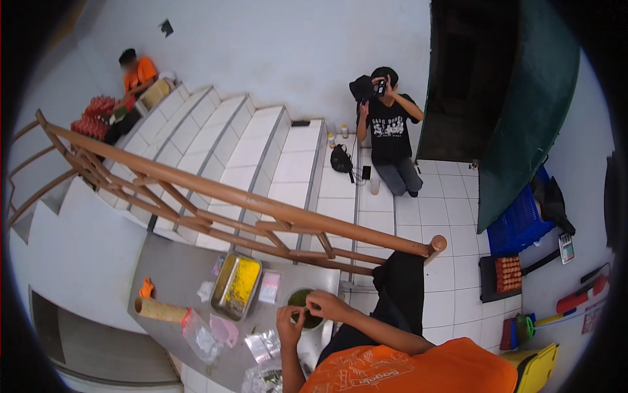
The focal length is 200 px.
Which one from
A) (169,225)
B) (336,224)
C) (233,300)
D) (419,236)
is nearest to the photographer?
(336,224)

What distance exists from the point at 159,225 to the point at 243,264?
0.59 m

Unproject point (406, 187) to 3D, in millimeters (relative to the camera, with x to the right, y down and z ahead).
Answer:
(754, -106, 1505)

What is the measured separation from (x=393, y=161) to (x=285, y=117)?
1006mm

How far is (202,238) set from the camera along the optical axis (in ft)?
3.56

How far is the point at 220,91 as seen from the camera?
1545 mm

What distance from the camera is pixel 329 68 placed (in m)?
1.52

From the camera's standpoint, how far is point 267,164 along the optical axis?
4.495 feet

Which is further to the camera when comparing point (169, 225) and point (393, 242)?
point (169, 225)

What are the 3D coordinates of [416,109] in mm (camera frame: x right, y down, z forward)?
(643, -569, 1039)

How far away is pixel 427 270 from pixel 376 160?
104.2 cm

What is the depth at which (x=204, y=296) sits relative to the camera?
31.36 inches

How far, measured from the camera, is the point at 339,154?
161.2cm

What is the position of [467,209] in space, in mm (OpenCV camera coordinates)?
(1528, 85, 1568)

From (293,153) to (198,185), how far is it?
1216mm

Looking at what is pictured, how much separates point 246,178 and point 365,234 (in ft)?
2.95

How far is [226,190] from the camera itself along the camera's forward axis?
493 millimetres

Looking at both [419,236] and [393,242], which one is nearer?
[393,242]

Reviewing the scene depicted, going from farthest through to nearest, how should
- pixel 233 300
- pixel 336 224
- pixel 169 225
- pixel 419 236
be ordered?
pixel 419 236, pixel 169 225, pixel 233 300, pixel 336 224

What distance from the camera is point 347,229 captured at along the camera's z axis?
57.1cm

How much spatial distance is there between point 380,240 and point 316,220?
0.699 feet

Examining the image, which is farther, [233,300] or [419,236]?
[419,236]

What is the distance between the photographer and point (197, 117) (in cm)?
137.2
